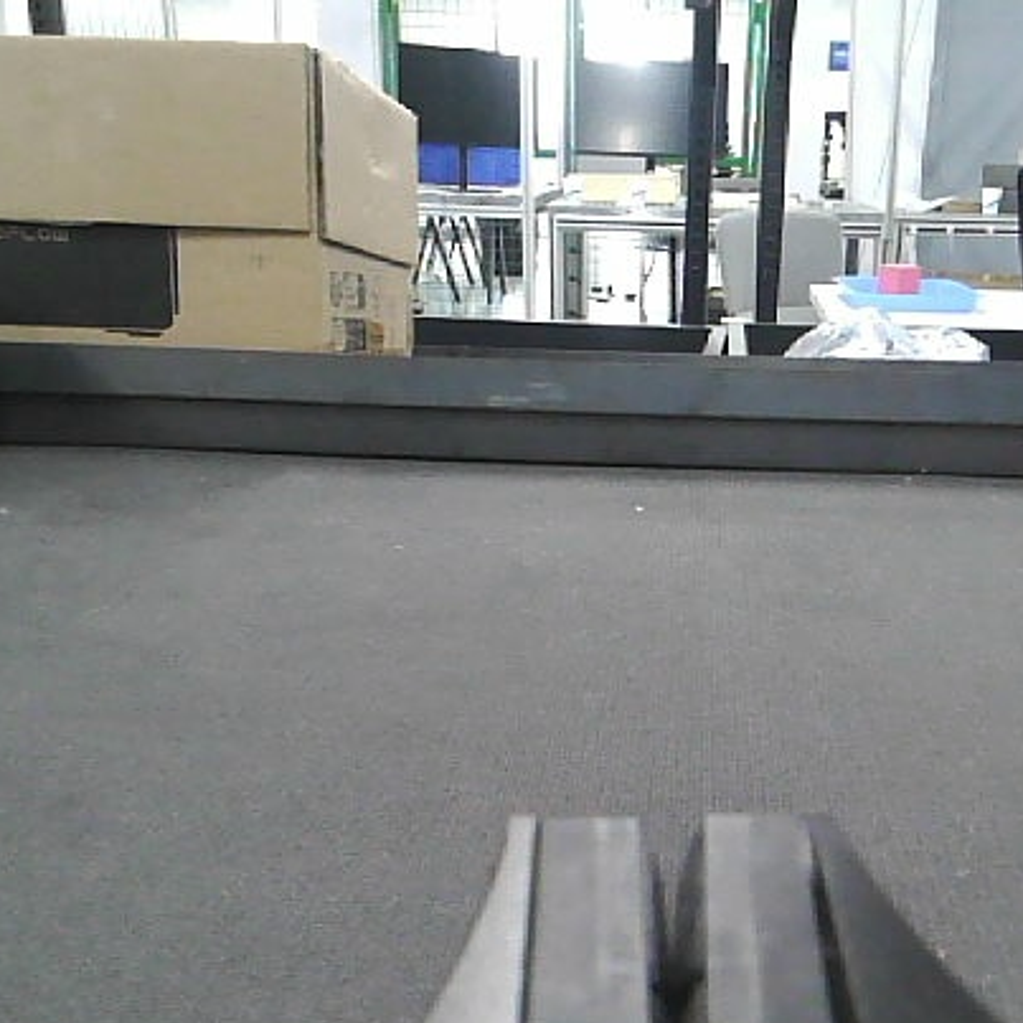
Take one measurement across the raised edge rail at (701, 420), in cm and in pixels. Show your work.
Real size ≈ 7.9 cm
Opposite edges: (700, 467), (703, 358)
Size in pixels = √((703 − 700)² + (467 − 358)²) = 109 px
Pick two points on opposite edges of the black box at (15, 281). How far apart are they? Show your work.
Real size ≈ 7.3 cm
Opposite edges: (14, 322), (18, 221)
Size in pixels = √((18 − 14)² + (322 − 221)²) = 101 px
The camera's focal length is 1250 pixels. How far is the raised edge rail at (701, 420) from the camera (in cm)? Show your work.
Distance = focal length × real size ÷ size in pixels = 1250 × 7.9 ÷ 109 = 90.6 cm
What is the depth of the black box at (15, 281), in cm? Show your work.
Distance = focal length × real size ÷ size in pixels = 1250 × 7.3 ÷ 101 = 90.3 cm
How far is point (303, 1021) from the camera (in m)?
0.343
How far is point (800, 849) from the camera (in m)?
0.104
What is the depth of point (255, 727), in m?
0.511
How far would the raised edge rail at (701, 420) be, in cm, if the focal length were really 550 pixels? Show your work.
Distance = focal length × real size ÷ size in pixels = 550 × 7.9 ÷ 109 = 39.9 cm
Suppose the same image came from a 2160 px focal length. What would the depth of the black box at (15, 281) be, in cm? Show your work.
Distance = focal length × real size ÷ size in pixels = 2160 × 7.3 ÷ 101 = 156.1 cm
